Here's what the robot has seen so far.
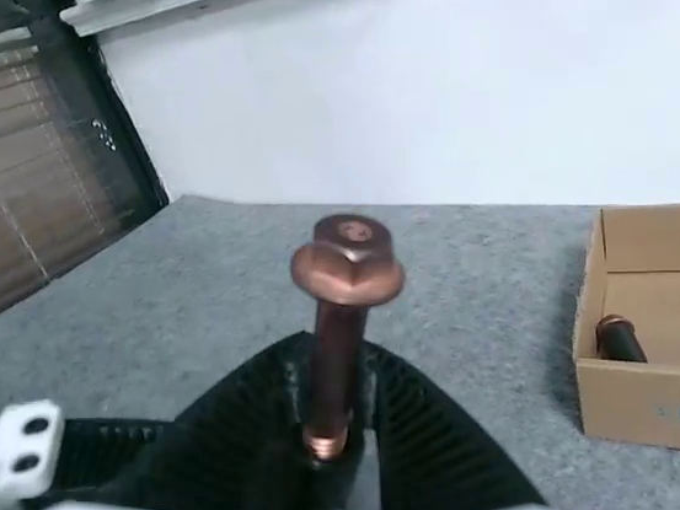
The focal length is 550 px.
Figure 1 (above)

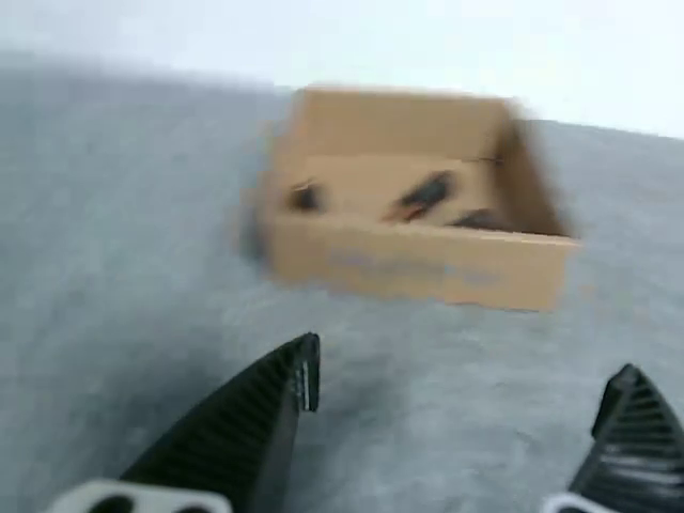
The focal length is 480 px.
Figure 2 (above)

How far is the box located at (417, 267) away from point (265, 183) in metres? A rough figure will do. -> roughly 0.13 m
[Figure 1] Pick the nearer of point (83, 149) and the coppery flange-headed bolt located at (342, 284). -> The nearer one is the coppery flange-headed bolt located at (342, 284).
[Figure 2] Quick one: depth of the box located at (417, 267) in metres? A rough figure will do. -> About 0.25 m.
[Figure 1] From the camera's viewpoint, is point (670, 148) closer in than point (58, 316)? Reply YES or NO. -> YES
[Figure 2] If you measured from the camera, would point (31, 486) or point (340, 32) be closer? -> Point (31, 486), I think.
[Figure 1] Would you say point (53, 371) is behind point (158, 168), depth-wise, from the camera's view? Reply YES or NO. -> NO
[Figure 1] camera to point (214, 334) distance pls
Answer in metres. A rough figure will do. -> Around 0.46 m.
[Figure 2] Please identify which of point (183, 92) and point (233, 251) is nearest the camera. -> Point (233, 251) is nearer.
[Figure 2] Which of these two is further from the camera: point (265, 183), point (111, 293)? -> Point (265, 183) is more distant.
